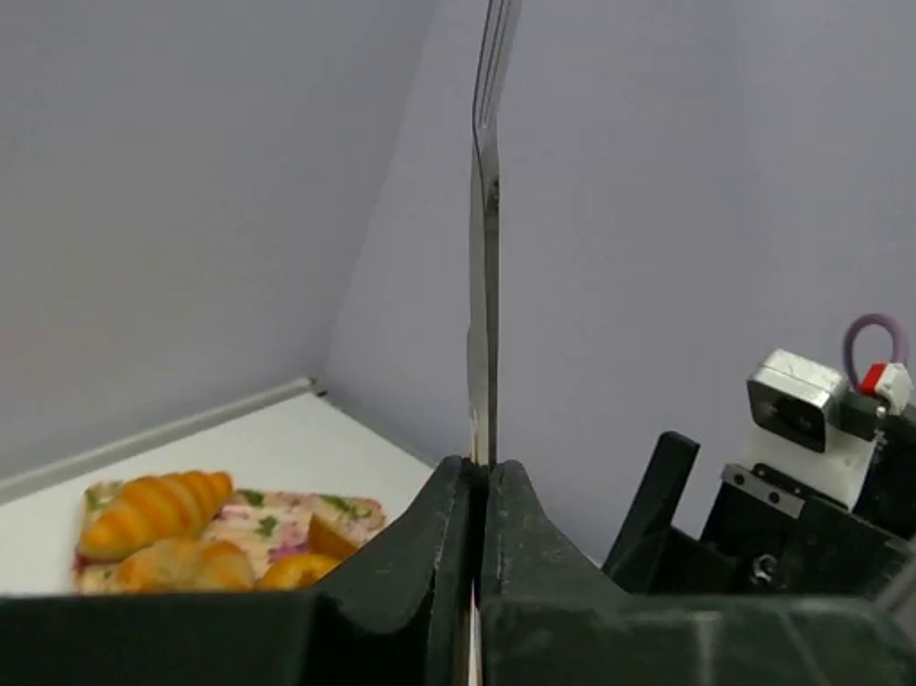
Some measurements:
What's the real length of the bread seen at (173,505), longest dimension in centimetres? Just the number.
13.5
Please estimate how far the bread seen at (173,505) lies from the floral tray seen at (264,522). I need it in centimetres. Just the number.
11.6
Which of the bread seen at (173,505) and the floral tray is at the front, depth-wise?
bread
